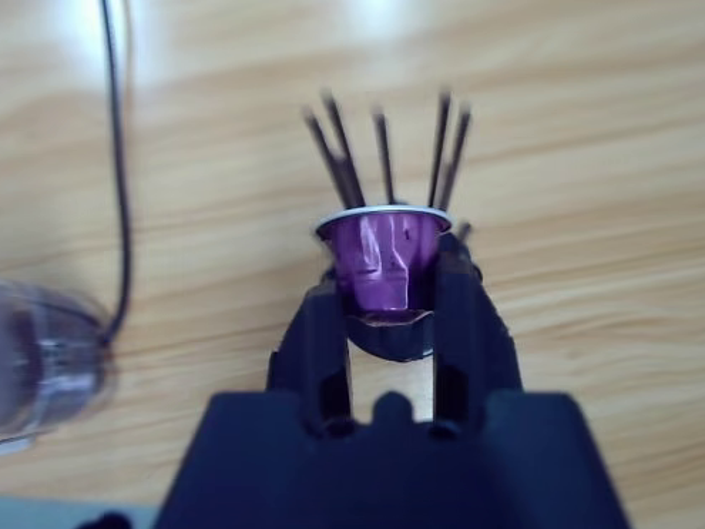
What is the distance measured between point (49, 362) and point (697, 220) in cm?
45.9

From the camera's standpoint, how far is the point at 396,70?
0.35 metres

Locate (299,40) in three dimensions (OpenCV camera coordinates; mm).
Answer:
(-42, -183, 365)

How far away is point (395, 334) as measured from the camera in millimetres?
300

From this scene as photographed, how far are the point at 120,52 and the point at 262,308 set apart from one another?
244 mm

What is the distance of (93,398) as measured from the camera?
298mm

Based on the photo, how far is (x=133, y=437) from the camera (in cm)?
31.2

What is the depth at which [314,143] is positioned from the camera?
0.35 m

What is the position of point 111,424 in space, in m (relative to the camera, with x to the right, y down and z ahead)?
(-0.174, 0.116, 0.315)

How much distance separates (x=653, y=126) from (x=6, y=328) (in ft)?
1.50

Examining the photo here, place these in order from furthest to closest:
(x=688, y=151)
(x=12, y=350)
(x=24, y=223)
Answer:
1. (x=24, y=223)
2. (x=688, y=151)
3. (x=12, y=350)

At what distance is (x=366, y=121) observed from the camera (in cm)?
34.8

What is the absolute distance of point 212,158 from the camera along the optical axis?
0.35 meters

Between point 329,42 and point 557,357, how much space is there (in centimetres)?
30.9

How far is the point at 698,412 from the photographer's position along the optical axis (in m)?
0.28

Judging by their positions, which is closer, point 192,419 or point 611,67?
point 192,419

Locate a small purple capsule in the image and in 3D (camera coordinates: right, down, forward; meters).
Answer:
(385, 257), at (0.008, -0.002, 0.109)

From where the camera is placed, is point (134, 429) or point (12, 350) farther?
point (134, 429)
